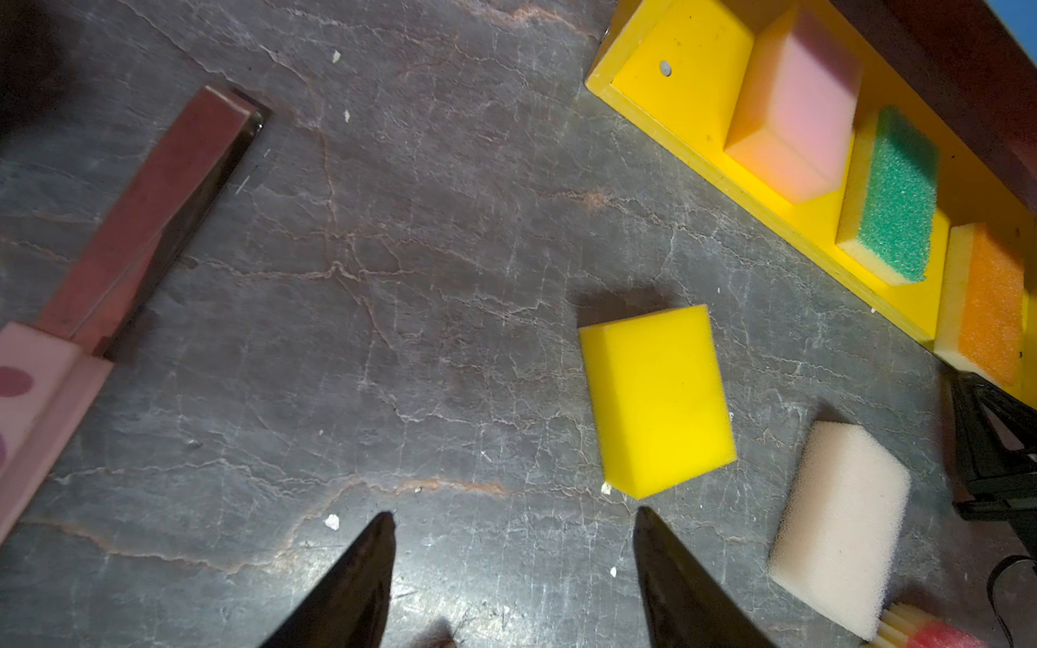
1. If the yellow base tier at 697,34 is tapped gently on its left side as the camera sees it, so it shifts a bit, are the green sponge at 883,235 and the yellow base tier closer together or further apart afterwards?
Closer together.
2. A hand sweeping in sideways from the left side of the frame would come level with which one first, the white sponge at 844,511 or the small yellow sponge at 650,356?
The small yellow sponge.
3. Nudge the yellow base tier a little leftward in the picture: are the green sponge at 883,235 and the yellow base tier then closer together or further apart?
Further apart.
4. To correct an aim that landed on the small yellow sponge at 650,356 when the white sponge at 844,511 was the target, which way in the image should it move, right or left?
Right.
